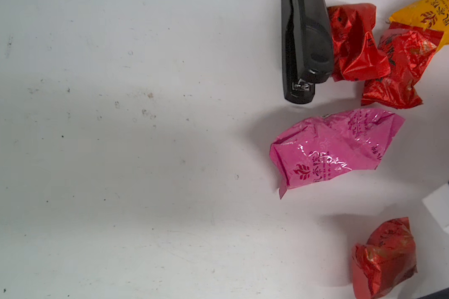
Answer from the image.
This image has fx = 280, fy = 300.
Sweeping a ruler's edge top-to-bottom across the picture, which object does it meet first, the red packet at 385,259 or the black stapler?
the black stapler
If a scanner swept across the photo starting from its right edge, which would it reach first, the black stapler or the red packet at 385,259?
the red packet
If the red packet at 385,259 tows the black stapler behind it, which way is the pair heading in the image, left or right?
right
